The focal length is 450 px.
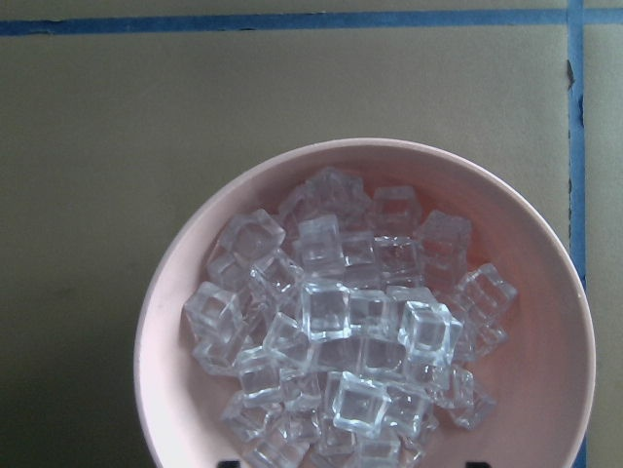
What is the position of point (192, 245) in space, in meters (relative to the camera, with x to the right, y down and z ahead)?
(-0.056, 0.006, 0.209)

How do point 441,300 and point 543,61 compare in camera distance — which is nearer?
point 441,300

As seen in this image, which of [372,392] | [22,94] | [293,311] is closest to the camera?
[372,392]

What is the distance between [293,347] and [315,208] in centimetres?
7.2

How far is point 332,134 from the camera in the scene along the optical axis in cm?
29.3

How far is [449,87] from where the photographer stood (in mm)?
293

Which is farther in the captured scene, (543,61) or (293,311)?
(543,61)

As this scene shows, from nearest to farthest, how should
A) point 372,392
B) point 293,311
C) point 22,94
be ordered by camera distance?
point 372,392
point 293,311
point 22,94

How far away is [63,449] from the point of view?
0.30 m

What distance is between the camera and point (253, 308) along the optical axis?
0.24 metres

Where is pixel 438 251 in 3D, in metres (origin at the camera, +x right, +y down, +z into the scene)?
(0.067, 0.010, 0.241)

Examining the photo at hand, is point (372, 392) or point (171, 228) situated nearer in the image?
point (372, 392)

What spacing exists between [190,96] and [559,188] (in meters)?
0.25

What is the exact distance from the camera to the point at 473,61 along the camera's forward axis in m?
0.29

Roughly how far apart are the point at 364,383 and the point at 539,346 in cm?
9.2

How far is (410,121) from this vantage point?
0.962ft

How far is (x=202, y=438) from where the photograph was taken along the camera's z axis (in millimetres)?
233

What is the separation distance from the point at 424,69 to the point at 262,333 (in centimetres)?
19.5

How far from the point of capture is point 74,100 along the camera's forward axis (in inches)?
11.48

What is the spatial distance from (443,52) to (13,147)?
28.7 cm

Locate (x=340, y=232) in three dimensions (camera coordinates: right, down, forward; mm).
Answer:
(14, 0, 236)

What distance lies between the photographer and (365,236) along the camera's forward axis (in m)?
0.24

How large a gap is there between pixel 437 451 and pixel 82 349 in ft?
0.76
